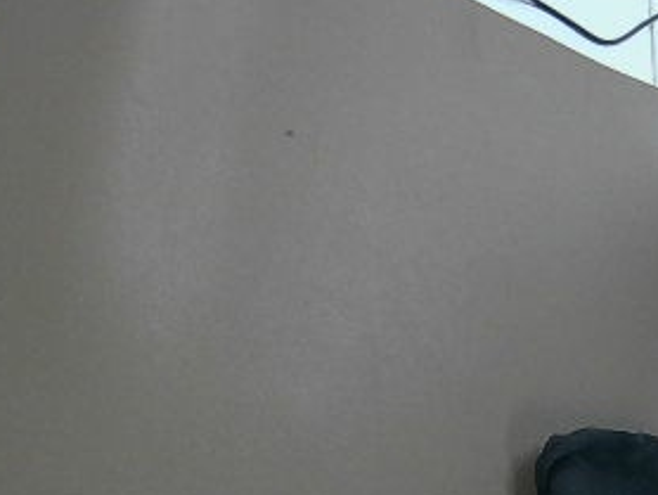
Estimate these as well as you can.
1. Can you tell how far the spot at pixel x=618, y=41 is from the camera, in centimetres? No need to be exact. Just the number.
74
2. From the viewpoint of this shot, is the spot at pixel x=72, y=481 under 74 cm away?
yes
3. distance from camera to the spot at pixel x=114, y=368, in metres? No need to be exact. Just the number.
0.34
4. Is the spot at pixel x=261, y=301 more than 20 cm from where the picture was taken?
yes
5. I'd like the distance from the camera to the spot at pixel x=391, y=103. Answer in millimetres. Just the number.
453
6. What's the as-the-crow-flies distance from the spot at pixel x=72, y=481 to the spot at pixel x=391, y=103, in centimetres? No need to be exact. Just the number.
21
